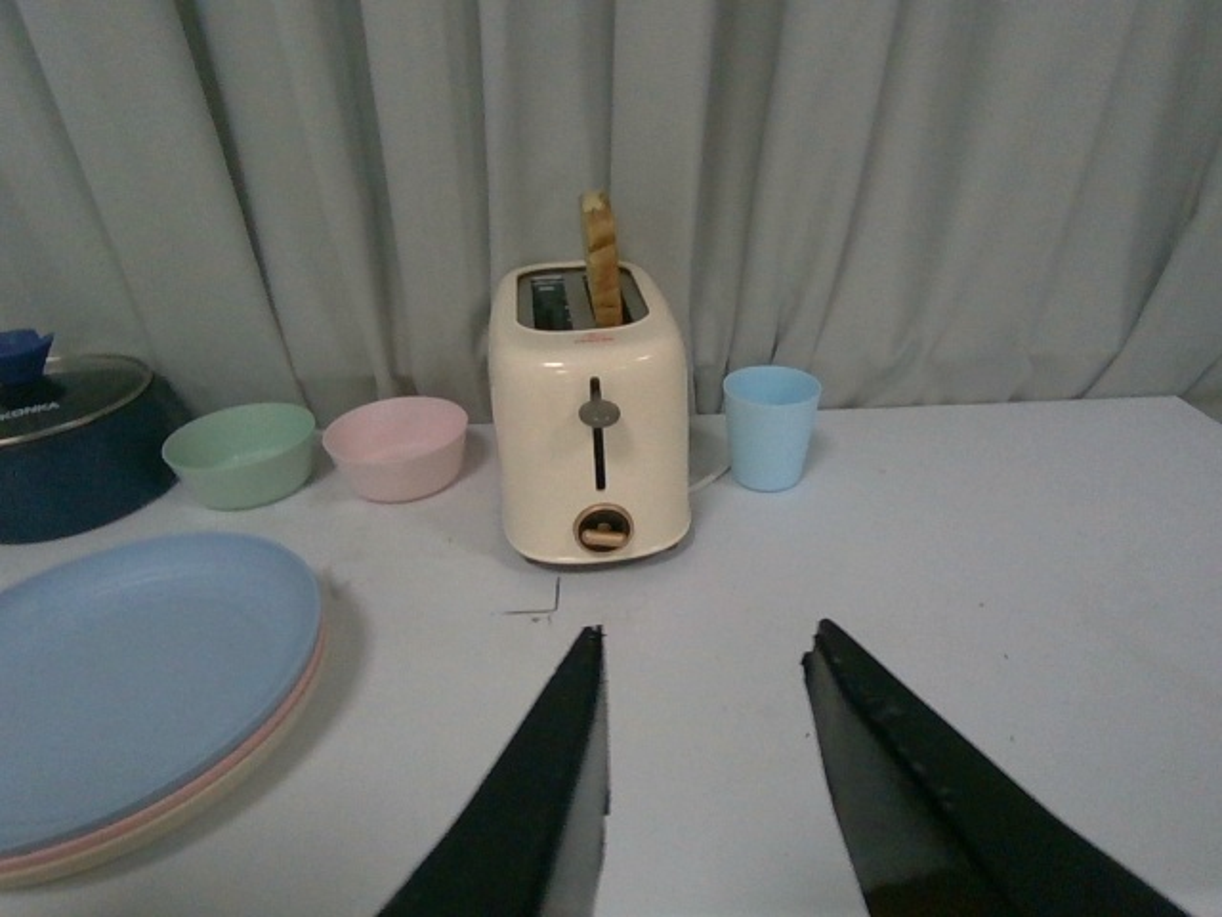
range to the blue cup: 22.7 inches.
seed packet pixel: Not found.
